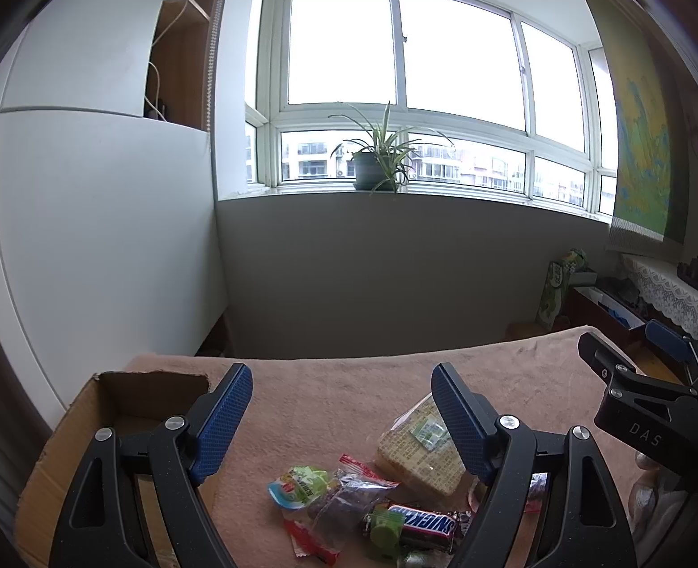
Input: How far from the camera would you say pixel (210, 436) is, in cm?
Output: 6.8 cm
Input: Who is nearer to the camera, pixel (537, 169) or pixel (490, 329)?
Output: pixel (490, 329)
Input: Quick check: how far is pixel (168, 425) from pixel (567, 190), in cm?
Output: 233.1 cm
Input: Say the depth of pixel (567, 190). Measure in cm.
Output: 148.3 cm
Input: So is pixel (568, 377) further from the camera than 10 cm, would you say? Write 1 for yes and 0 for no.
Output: 1
